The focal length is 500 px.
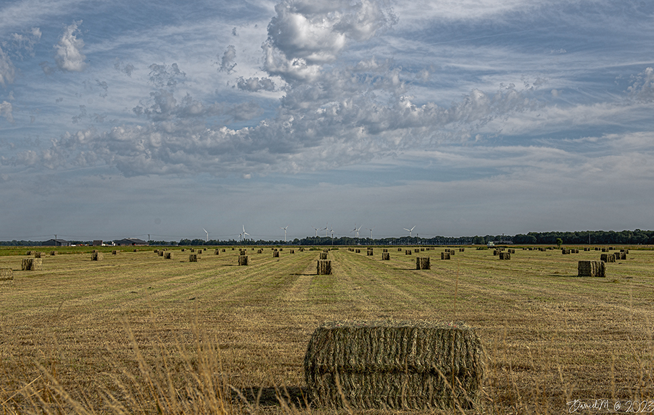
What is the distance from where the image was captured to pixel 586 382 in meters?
8.88

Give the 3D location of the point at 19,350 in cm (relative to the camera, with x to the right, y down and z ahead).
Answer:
(-721, 335, 1163)

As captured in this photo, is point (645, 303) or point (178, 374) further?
point (645, 303)

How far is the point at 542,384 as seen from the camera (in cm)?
876

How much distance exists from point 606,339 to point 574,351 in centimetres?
200

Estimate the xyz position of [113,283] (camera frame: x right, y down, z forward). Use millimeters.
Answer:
(-13056, 4672, 30381)

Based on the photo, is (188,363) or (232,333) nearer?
(188,363)

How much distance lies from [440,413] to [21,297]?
73.9ft

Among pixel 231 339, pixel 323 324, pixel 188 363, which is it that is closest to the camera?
pixel 188 363

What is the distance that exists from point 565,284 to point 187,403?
27.5m

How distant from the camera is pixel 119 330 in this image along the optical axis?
14156mm

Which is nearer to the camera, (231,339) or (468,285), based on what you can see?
(231,339)

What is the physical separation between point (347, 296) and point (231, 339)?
34.0 ft

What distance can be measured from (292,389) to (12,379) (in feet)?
17.3

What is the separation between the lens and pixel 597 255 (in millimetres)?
70808

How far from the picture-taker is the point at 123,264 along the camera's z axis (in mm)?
54327

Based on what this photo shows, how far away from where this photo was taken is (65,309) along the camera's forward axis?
62.3ft

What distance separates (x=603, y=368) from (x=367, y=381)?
527 centimetres

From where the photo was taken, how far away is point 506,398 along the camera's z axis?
8.07m

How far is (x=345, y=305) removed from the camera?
763 inches

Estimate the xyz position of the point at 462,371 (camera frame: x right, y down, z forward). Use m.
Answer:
(2.10, 2.53, 7.66)

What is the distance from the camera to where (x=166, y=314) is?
16452mm

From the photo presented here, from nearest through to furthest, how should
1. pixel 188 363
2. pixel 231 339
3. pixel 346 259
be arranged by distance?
pixel 188 363, pixel 231 339, pixel 346 259
